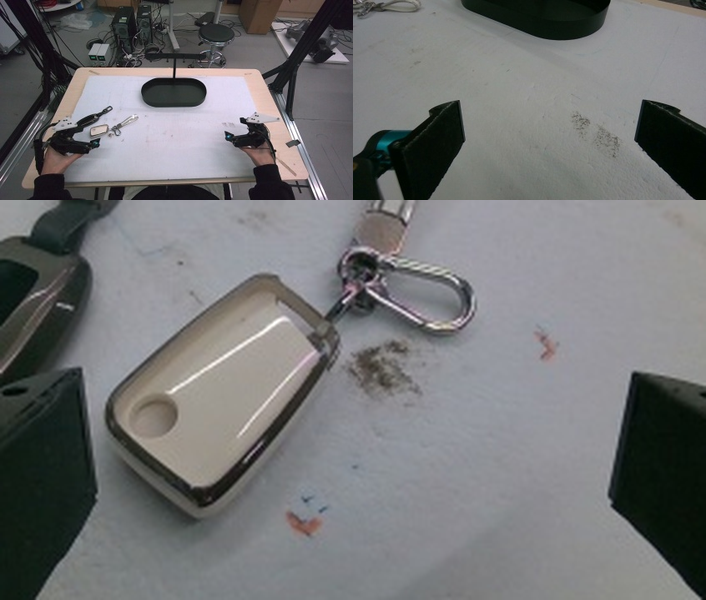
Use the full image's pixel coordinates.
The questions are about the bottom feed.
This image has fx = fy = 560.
How far is pixel (81,222) from where the picture was taken?
A) 32 cm
B) 9 cm
C) 60 cm
D) 17 cm
Answer: D)
Quick one: depth of pixel (346,291)?
A) 62 cm
B) 18 cm
C) 9 cm
D) 33 cm
Answer: B)
How far away from the viewer does pixel (379,542) sit?
A) 143 cm
B) 31 cm
C) 15 cm
D) 67 cm
Answer: C)
Pixel (183,376) — depth?
A) 23 cm
B) 5 cm
C) 9 cm
D) 14 cm
Answer: D)
How far is pixel (96,423) from where the picture was taken?
A) 15 cm
B) 21 cm
Answer: A)
the depth at pixel (398,488)?
A) 15 cm
B) 30 cm
Answer: A)
So how far away from us is pixel (552,332) in this picture?
A) 19 cm
B) 47 cm
C) 30 cm
D) 74 cm
Answer: A)
How distant is pixel (379,542) from pixel (96,423)?
A) 8 cm
B) 14 cm
C) 5 cm
D) 3 cm
Answer: A)
